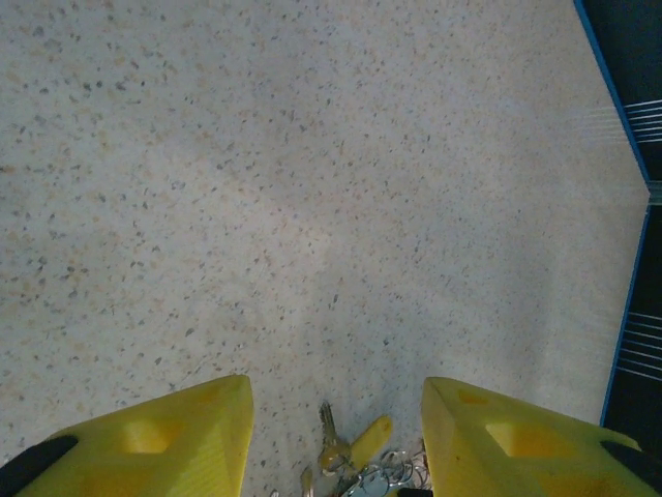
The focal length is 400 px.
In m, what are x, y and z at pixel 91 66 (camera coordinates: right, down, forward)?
(-0.095, -0.072, 0.158)

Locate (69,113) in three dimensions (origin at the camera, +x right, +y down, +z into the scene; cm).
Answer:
(-10.2, -5.2, 15.5)

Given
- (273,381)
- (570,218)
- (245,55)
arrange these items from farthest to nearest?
(570,218)
(273,381)
(245,55)

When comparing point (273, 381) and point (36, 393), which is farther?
point (273, 381)

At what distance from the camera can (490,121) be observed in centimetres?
35.9

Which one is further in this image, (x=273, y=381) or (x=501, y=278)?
(x=501, y=278)

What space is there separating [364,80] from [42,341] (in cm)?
21.9

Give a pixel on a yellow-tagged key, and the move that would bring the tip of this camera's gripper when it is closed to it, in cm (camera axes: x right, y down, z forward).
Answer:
(367, 442), offset (2.5, 10.5, 19.4)

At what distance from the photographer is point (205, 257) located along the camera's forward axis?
7.77 inches

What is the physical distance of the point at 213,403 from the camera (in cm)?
7.5

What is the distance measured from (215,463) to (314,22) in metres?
0.227

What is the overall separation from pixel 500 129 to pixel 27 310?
0.374 m

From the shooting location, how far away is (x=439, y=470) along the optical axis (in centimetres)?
7.9

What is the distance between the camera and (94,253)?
0.166 meters

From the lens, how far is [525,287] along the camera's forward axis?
445 millimetres

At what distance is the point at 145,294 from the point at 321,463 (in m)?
0.166

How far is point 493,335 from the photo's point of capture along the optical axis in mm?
407

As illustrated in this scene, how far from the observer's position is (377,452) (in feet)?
0.975
